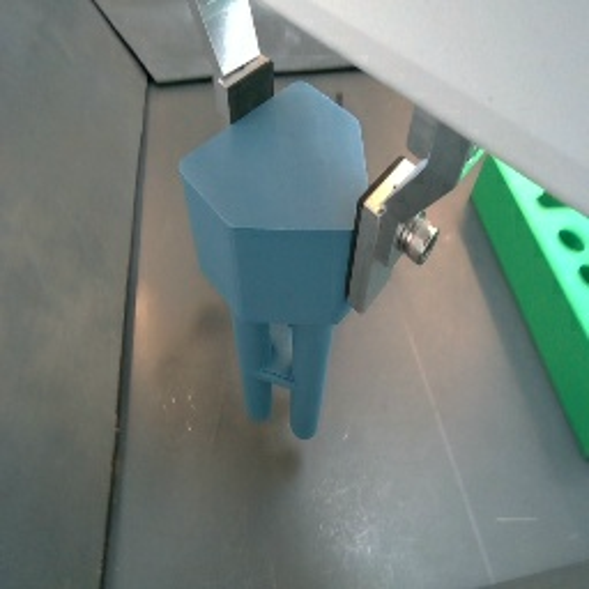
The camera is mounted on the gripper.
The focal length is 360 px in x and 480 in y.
Input: If I'm looking through this camera, how far away is the spot at (205,530)? Roughly is fine. Don't use digits.
Output: Ten inches.
Input: How far away from the viewer does the spot at (507,509) sit? Roughly is fine. Don't use digits.
Output: Ten inches.
Input: What distance is the spot at (433,442) from the camera at? Roughly is fine. Don't use digits.
Output: Eleven inches.
Input: Report the depth value at the spot at (77,376). Roughly is fine. Don't use digits.
Output: Ten inches.
Input: Which is farther out, the spot at (136,300) or the spot at (238,560)?
Output: The spot at (136,300).
Input: what is distance of the spot at (136,452) to the camera
Roughly is fine. Don't use digits.
Output: Eleven inches.
Input: In three-dimensional space, how far apart are the spot at (507,509) and the spot at (205,530)? Roughly is fine. Don't use digits.
Output: Eight inches.
